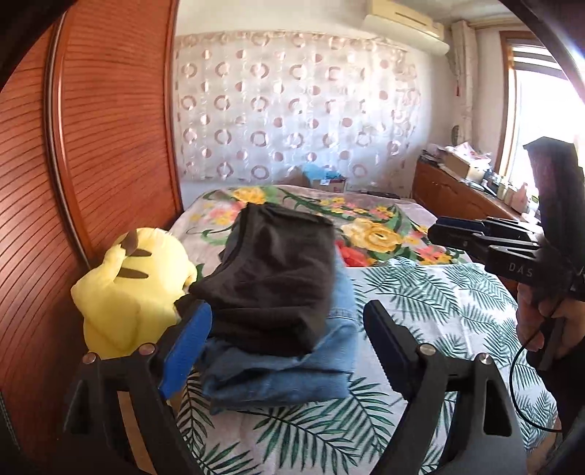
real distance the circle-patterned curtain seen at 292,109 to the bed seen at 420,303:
1.81 metres
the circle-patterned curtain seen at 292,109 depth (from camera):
1.64 metres
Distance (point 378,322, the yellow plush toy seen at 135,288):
0.48 metres
